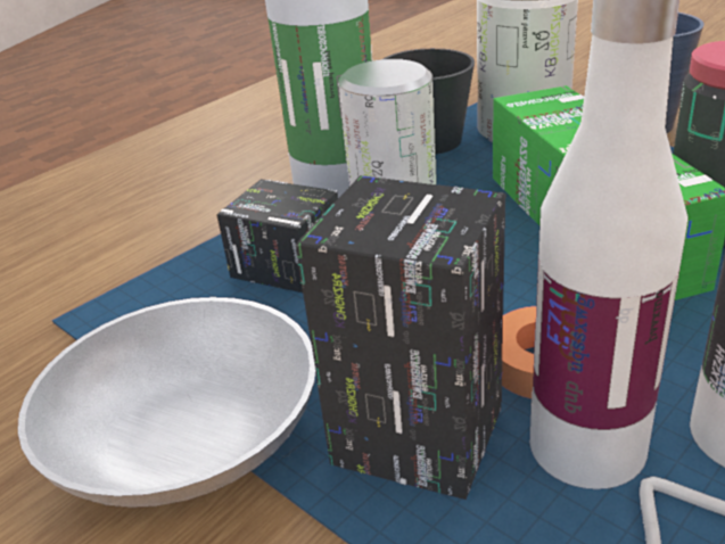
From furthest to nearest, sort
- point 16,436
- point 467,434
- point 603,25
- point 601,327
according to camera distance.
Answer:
point 16,436 → point 467,434 → point 601,327 → point 603,25

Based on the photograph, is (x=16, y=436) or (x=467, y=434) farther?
(x=16, y=436)

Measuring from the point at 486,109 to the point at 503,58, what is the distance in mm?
55

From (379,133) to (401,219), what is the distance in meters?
0.21

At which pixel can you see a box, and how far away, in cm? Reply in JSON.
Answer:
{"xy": [408, 328], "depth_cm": 32.1}

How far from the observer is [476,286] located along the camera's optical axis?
0.32 meters

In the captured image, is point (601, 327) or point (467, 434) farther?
point (467, 434)

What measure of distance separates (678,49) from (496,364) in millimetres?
406

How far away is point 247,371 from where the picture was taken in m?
0.45

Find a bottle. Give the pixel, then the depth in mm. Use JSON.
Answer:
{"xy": [610, 250], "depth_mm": 291}

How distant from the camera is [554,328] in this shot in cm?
32.8

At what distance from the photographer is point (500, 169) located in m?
0.63

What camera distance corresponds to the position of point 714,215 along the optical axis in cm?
45.3

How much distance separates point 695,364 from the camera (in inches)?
16.97

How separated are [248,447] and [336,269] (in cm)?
13.6

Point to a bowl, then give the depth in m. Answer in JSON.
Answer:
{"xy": [167, 402], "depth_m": 0.441}

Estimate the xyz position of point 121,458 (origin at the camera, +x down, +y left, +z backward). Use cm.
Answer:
(9.8, 12.6, -40.8)

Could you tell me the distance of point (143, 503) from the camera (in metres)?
0.35

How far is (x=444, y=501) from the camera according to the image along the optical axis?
368mm

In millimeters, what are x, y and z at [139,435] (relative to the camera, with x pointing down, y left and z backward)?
(89, 121, -421)
